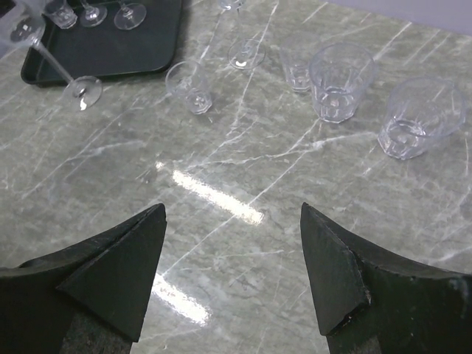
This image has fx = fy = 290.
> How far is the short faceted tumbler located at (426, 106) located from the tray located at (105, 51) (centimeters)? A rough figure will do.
around 60 cm
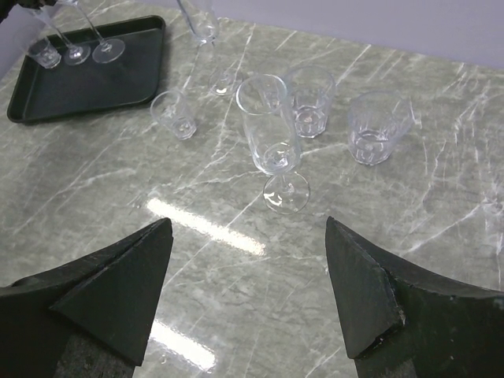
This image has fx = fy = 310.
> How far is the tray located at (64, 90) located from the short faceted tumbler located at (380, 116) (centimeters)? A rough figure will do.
around 66 cm
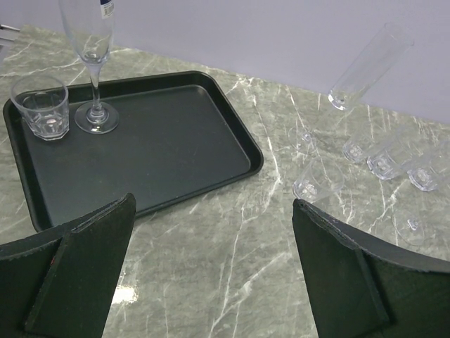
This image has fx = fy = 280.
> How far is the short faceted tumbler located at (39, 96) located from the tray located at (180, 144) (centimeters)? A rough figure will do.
around 21 cm
